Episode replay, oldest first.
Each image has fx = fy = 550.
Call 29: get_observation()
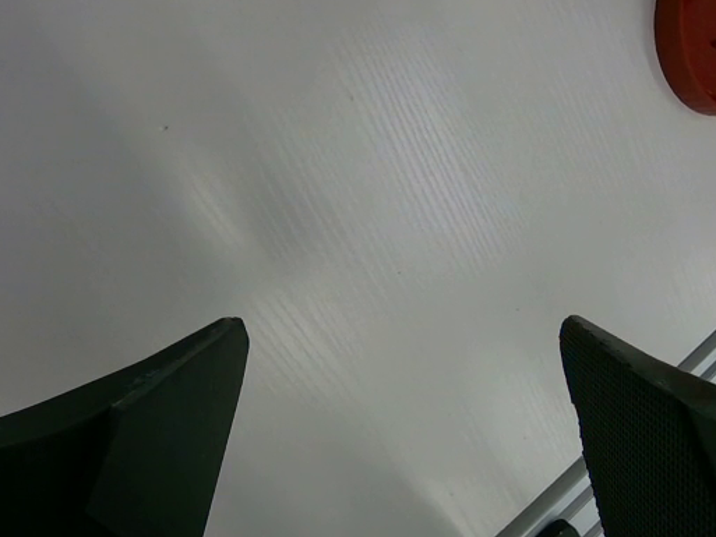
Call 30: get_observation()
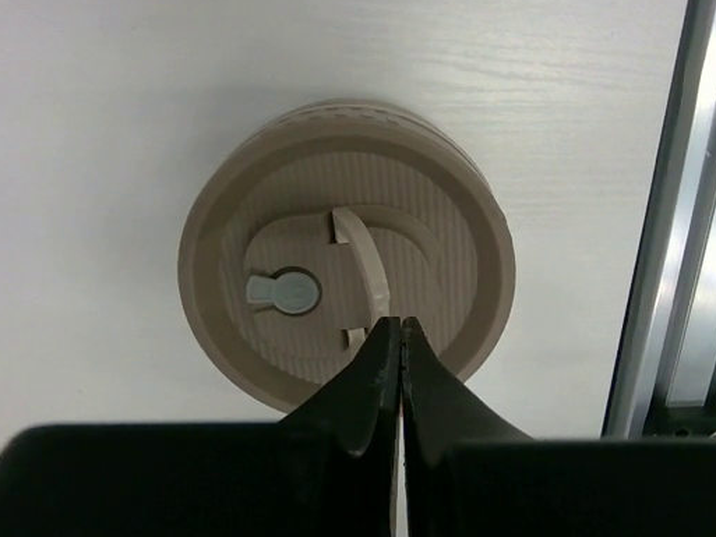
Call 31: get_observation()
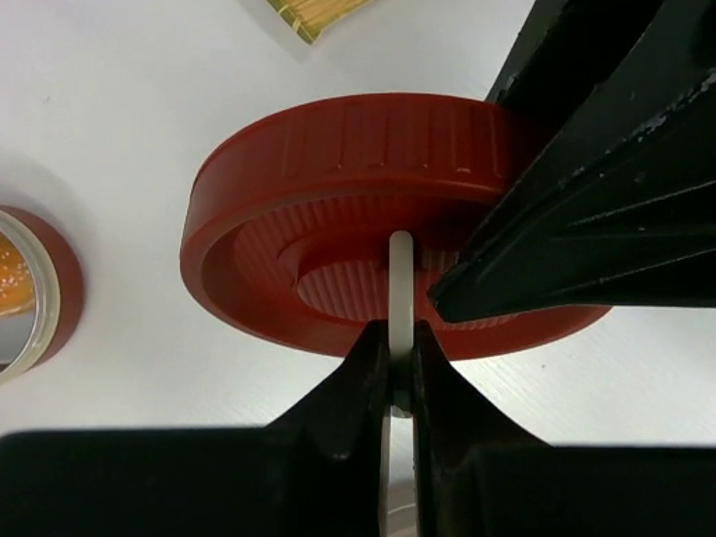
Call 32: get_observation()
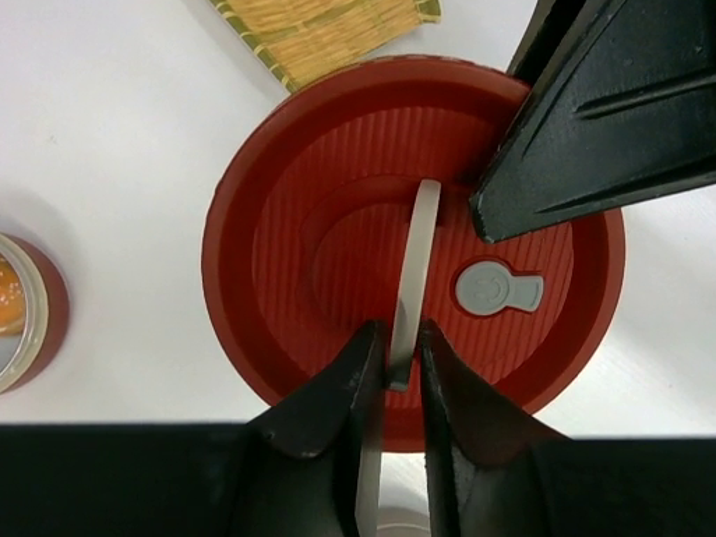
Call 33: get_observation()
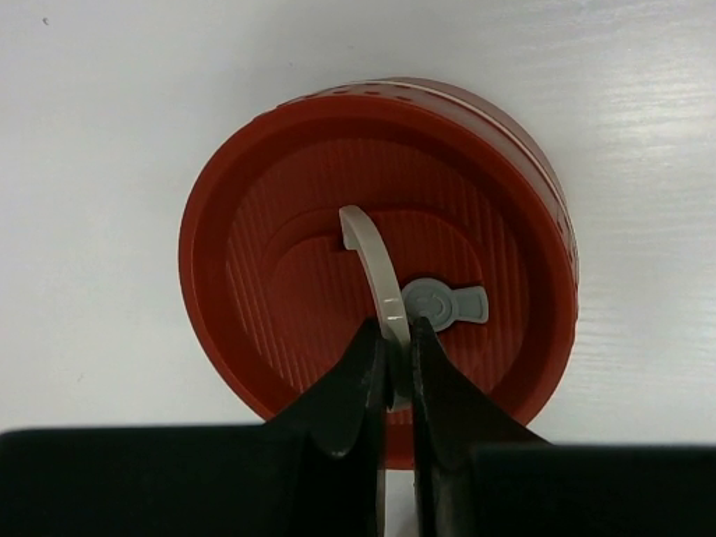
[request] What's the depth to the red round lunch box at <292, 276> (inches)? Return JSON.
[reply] {"answer_in": 5.8}
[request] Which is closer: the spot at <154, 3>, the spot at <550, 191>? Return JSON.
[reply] {"answer": "spot at <550, 191>"}
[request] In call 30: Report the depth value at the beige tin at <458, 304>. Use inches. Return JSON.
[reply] {"answer_in": 7.5}
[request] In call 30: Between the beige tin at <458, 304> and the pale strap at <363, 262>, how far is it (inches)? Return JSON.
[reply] {"answer_in": 1.7}
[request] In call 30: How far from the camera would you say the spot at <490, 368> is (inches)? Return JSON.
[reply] {"answer_in": 10.7}
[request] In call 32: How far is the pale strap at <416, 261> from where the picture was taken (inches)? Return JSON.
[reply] {"answer_in": 5.3}
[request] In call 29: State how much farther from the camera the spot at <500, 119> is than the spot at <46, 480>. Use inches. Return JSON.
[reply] {"answer_in": 8.7}
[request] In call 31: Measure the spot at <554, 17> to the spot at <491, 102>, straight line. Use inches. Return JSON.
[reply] {"answer_in": 0.8}
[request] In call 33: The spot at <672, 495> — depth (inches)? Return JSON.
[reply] {"answer_in": 1.2}
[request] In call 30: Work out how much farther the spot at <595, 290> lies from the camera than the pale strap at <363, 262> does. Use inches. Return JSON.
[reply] {"answer_in": 3.3}
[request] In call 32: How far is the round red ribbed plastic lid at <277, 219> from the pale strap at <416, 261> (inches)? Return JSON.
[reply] {"answer_in": 1.6}
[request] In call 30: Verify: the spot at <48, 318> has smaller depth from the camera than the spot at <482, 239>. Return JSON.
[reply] {"answer": false}
